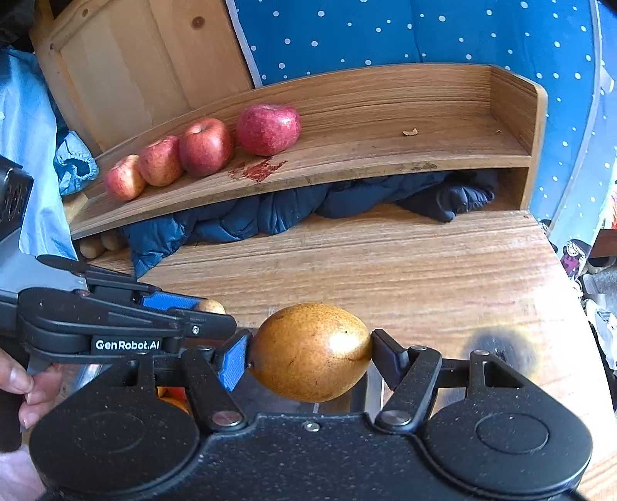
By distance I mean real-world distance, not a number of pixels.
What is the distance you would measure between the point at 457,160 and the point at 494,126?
95mm

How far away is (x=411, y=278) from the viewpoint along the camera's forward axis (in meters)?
0.23

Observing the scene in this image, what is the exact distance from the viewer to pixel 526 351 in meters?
0.16

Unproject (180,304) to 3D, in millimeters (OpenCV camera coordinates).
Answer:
(-98, 29, 198)

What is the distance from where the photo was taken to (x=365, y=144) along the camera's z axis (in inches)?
10.53

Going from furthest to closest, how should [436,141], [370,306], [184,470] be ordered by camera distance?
[436,141] > [370,306] > [184,470]

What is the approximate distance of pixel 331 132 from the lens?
0.30 metres

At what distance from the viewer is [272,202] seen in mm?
295

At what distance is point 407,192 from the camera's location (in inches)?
10.89

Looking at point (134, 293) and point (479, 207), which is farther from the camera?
point (479, 207)

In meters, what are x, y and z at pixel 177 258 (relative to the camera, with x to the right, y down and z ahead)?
(-0.165, -0.008, 0.329)

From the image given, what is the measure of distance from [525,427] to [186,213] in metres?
0.34

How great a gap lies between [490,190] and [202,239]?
1.085ft

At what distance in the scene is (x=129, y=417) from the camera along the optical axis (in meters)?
0.05

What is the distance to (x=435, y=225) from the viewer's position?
26.5cm

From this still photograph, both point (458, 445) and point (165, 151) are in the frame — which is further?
point (165, 151)

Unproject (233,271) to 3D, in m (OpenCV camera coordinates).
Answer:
(-0.080, 0.006, 0.289)

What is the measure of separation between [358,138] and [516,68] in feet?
0.73

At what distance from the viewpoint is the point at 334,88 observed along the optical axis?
0.28 metres

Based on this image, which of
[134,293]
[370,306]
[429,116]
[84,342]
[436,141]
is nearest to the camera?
[84,342]

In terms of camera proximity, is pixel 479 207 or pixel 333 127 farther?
pixel 333 127

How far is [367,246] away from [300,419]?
0.22 m

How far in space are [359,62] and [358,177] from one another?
14.6cm
